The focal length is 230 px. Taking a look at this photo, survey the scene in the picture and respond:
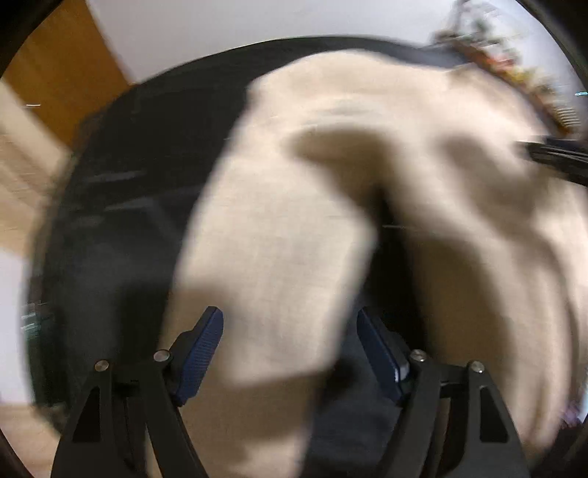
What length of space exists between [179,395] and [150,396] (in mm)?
12

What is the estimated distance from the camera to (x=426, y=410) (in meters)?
0.044

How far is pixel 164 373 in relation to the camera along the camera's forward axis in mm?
65

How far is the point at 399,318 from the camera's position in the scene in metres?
0.128

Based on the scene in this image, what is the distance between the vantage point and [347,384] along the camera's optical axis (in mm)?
122

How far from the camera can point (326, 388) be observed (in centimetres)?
12.2

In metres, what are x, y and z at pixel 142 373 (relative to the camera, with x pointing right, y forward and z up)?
(-0.053, 0.060, -0.043)

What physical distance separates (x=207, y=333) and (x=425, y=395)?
95 millimetres

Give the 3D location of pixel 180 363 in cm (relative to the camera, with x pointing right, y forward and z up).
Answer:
(-4.1, 7.0, -4.1)

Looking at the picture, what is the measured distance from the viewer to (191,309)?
0.470 feet

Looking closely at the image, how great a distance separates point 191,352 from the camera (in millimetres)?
79

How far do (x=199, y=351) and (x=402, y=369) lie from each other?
0.272 ft

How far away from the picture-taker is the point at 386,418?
110 mm

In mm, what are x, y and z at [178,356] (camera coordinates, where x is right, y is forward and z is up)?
(-44, 74, -41)

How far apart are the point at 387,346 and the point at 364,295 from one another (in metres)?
0.057

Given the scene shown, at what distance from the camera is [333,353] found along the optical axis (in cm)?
12.8

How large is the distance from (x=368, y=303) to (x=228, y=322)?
0.090 metres
